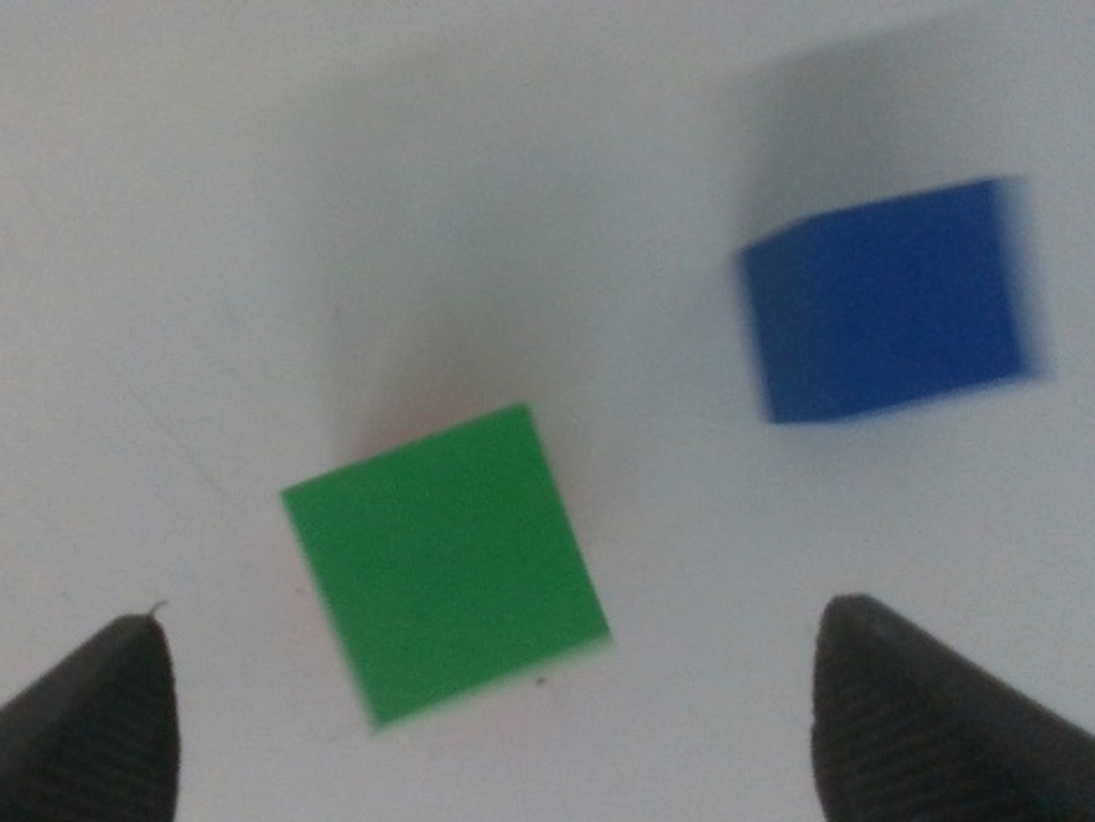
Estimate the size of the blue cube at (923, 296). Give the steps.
Real span ≈ 6.4 cm
Opposite edges: (756, 330), (1015, 278)
Span in pixels = sqrt((1015 - 756)^2 + (330 - 278)^2) = 264 px
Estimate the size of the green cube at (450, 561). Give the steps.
Real span ≈ 4.9 cm
Opposite edges: (329, 609), (566, 516)
Span in pixels = sqrt((566 - 329)^2 + (609 - 516)^2) = 255 px
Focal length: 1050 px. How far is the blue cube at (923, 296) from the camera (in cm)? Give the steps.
Depth = focal length * real span / span in pixels = 1050 * 6.4 / 264 = 25.5 cm
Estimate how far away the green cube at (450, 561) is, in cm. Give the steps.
Depth = focal length * real span / span in pixels = 1050 * 4.9 / 255 = 20.2 cm
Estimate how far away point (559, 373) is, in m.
0.30
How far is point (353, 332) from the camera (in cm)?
29.7
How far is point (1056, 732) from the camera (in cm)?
8.6
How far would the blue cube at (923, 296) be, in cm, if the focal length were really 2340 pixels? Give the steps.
Depth = focal length * real span / span in pixels = 2340 * 6.4 / 264 = 56.7 cm
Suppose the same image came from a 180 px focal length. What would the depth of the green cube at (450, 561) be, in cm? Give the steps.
Depth = focal length * real span / span in pixels = 180 * 4.9 / 255 = 3.5 cm
